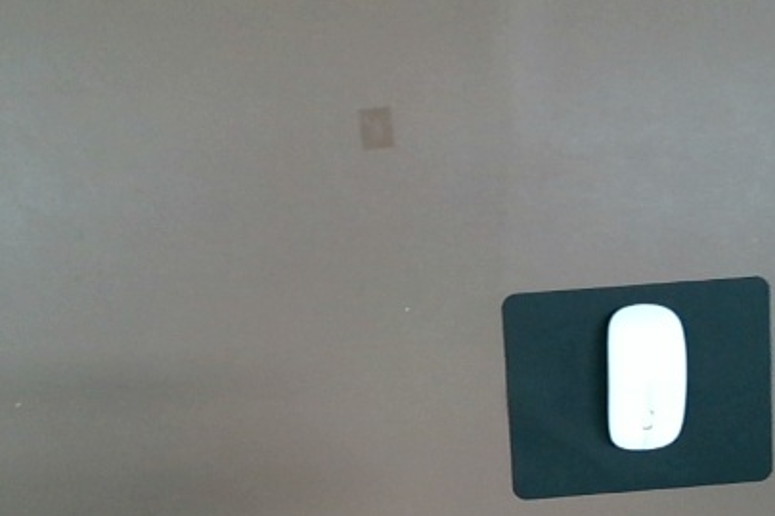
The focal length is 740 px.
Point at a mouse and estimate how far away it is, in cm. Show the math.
Pixel: (645, 331)
Opposite edges: (646, 304), (646, 450)
Span in pixels = 450 − 304 = 146 px
True span ≈ 11.3 cm
Depth = focal length × true span / span in pixels = 740 × 11.3 / 146 = 57.3 cm
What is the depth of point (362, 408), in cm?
57.4
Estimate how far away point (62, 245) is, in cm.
55.4
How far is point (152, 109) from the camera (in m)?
0.54
